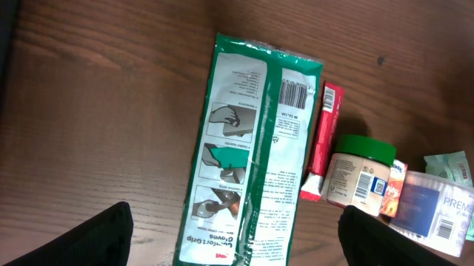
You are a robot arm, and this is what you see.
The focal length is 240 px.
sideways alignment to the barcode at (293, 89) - 7 cm to the right.
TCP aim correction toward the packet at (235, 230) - 0 cm to the left, 14 cm down.
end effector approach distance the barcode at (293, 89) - 22 cm.
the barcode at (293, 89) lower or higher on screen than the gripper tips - Higher.
